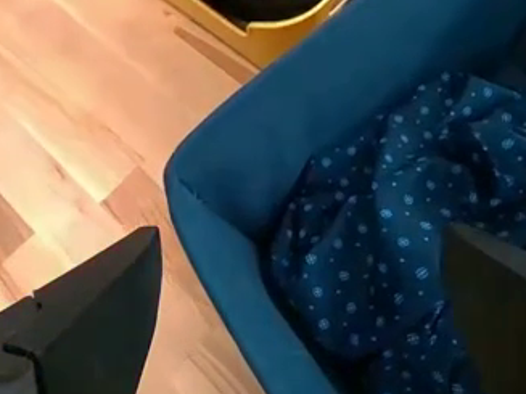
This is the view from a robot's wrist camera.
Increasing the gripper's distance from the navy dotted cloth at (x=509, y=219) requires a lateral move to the left.
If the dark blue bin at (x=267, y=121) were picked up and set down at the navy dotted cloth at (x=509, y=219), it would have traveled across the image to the right.
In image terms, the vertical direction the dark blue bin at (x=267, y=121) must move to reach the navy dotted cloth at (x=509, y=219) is down.
